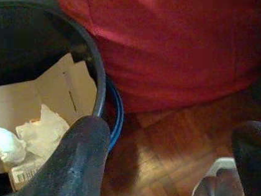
point-to-point distance point (236, 35)–the dull bin near (98, 88) ... 264 millimeters
point-to-point distance point (182, 64)–point (6, 14) ... 295 millimeters
point-to-point distance point (97, 22)–point (217, 93) ... 331 millimeters
point-to-point distance point (45, 98)–point (138, 73) ... 188 millimeters
depth reading for the dull bin near (98, 88) ... 319 millimeters
greater camera distance (point (217, 93), point (182, 64)) ... Point (217, 93)
closest to lens, point (138, 73) or point (97, 22) ... Point (97, 22)
